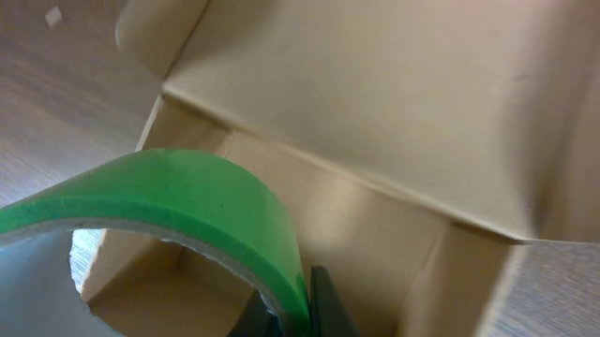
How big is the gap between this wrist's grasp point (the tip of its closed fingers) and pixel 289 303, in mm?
29

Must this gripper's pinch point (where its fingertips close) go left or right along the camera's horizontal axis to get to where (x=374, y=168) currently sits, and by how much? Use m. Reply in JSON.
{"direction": "right", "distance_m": 0.036}

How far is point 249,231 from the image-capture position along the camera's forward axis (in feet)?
0.23

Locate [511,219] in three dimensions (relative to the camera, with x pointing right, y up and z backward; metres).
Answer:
(0.093, -0.022, -0.130)

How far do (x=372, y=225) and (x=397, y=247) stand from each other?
0.03m

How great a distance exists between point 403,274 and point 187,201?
209mm

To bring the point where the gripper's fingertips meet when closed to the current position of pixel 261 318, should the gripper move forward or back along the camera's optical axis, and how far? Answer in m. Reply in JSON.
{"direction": "back", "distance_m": 0.033}

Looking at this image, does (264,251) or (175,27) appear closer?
(264,251)

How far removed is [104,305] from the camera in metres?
0.18

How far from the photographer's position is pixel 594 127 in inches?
5.18

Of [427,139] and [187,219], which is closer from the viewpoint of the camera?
[187,219]

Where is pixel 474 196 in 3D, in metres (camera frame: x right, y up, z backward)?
(0.079, -0.013, -0.134)

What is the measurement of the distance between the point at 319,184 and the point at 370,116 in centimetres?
10.8

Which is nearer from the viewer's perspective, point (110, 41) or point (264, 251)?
point (264, 251)

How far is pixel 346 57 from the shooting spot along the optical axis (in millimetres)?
155

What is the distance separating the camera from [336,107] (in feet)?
0.49

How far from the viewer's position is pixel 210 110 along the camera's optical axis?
6.22 inches

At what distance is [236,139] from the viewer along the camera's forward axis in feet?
0.85

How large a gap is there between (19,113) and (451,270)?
40.9 centimetres

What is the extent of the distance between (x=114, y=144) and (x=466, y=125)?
11.25 inches

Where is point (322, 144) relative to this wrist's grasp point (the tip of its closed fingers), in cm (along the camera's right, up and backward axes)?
(1.2, 4.6, -5.2)

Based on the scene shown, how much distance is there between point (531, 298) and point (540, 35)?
0.586 feet

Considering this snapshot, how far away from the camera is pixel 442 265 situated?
209 millimetres

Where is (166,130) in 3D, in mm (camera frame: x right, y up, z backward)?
(-76, 21, -175)

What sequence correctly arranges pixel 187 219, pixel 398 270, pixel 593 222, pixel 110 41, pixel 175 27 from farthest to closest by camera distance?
pixel 110 41, pixel 398 270, pixel 175 27, pixel 593 222, pixel 187 219

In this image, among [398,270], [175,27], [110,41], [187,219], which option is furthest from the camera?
[110,41]

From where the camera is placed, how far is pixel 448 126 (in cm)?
14.2
